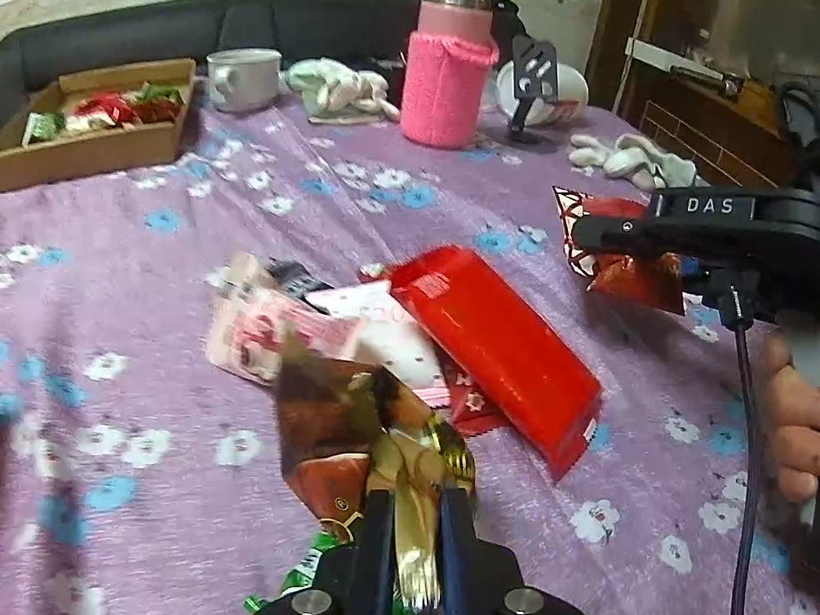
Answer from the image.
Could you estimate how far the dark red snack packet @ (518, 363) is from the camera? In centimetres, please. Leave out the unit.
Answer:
20.3
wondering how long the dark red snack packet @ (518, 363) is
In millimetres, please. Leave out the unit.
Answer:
109
